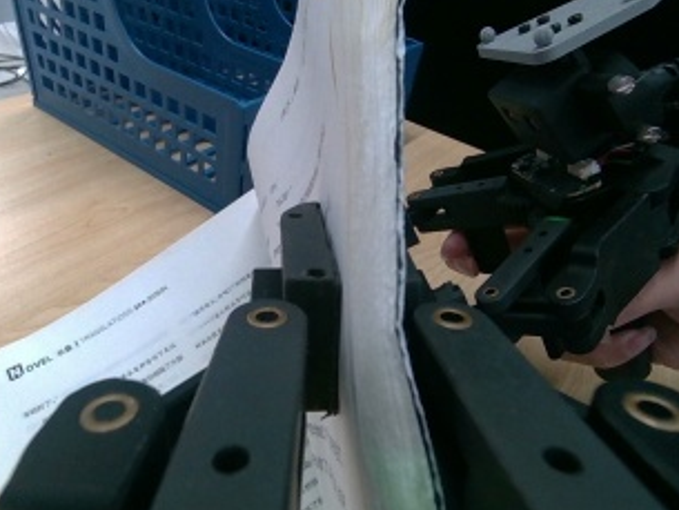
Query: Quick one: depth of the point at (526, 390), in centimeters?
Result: It's 6 cm away.
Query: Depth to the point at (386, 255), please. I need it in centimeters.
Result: Close to 7 cm.
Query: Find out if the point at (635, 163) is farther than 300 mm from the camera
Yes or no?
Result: No.
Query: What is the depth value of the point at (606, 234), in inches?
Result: It's 7 in away.
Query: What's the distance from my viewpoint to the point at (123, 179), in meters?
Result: The camera is 0.36 m from the point at (123, 179).
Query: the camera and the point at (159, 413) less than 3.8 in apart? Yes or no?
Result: Yes.
